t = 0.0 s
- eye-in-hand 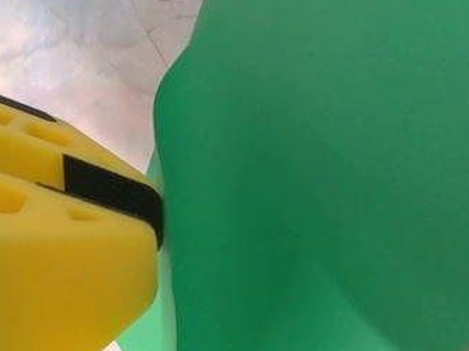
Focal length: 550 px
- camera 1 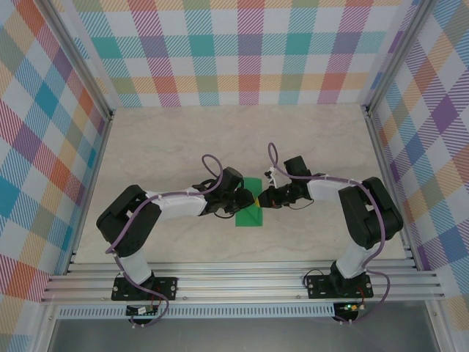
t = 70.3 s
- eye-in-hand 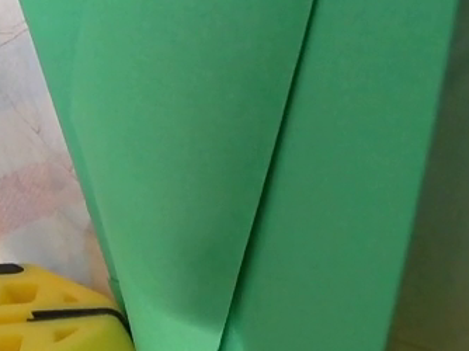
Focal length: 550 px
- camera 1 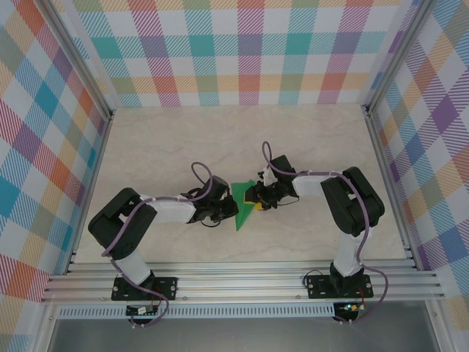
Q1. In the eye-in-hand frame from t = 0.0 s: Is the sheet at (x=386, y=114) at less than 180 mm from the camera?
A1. Yes.

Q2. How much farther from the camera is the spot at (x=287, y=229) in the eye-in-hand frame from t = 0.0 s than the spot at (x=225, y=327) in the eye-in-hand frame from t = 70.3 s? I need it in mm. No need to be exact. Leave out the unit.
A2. 45

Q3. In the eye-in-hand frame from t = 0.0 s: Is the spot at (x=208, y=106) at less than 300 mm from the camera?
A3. Yes.

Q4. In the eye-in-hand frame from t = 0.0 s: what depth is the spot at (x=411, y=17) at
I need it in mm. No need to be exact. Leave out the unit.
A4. 107

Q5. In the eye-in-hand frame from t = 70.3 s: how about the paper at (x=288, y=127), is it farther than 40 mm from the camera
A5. Yes.

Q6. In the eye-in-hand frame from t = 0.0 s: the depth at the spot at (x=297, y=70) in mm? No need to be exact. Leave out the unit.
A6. 126

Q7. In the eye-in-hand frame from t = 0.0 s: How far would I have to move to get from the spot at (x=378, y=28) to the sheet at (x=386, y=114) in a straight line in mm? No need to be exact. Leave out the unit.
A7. 17

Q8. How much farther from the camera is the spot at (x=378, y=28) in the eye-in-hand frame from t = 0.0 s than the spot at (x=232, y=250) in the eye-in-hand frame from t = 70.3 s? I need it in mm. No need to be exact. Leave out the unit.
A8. 33

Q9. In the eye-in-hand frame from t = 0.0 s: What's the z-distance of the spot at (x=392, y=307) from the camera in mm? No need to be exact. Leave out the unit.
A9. 113

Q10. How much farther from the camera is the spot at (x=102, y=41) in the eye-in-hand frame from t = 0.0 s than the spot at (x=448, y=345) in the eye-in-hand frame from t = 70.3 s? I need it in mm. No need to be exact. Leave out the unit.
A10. 109

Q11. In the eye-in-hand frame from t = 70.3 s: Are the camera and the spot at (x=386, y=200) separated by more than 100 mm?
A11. No.

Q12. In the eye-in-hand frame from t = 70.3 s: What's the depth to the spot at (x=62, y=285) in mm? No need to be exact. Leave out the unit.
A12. 140

